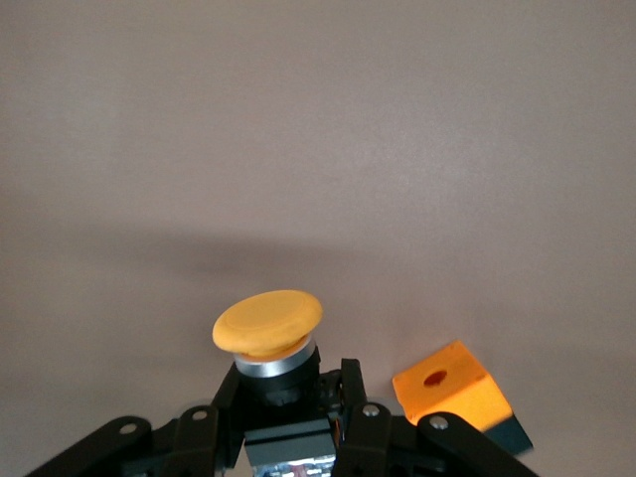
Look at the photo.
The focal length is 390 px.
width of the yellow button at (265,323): 3.9 cm
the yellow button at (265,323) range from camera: 13.1 cm
